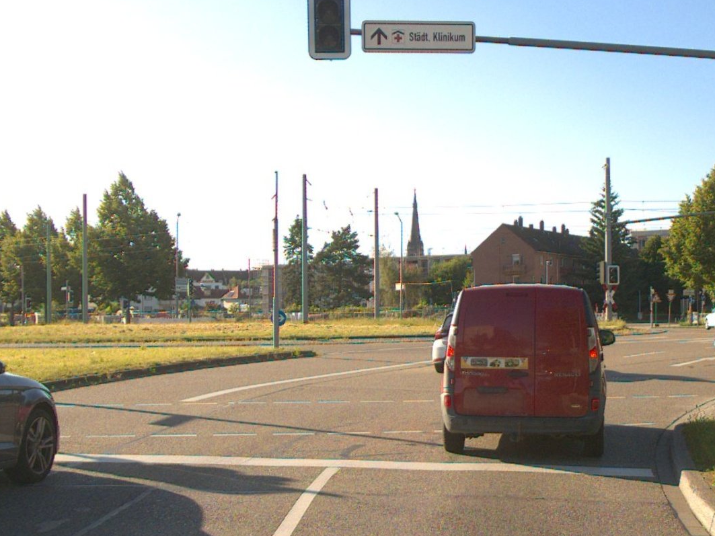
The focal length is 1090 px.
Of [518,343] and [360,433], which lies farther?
[360,433]

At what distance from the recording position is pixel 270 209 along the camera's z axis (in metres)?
32.3

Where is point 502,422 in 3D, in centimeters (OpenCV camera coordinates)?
(145, 147, 1071)

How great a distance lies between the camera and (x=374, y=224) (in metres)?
72.1

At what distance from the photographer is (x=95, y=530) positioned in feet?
24.8

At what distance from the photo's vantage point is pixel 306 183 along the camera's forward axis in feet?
212

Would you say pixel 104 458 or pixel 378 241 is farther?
pixel 378 241

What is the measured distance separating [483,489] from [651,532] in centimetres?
184

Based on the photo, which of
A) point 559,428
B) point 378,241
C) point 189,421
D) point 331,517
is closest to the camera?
point 331,517

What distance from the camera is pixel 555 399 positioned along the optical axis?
35.0 feet

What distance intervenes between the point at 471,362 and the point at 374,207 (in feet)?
202

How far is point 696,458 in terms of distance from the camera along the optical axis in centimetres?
1005

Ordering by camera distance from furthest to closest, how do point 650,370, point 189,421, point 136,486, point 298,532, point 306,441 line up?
point 650,370 → point 189,421 → point 306,441 → point 136,486 → point 298,532

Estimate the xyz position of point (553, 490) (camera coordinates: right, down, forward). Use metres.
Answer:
(1.64, 1.78, 8.95)

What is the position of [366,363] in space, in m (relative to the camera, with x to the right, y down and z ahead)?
(0.24, 2.30, 27.49)

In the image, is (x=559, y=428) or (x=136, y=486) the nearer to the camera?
(x=136, y=486)

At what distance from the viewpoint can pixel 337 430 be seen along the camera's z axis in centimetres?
1339

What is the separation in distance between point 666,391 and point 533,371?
948 centimetres

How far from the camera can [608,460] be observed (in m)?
11.0

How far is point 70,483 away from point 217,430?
4089 mm

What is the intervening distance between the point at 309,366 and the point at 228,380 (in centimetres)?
485

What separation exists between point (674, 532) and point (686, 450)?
11.3ft

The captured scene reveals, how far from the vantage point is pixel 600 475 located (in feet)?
32.7
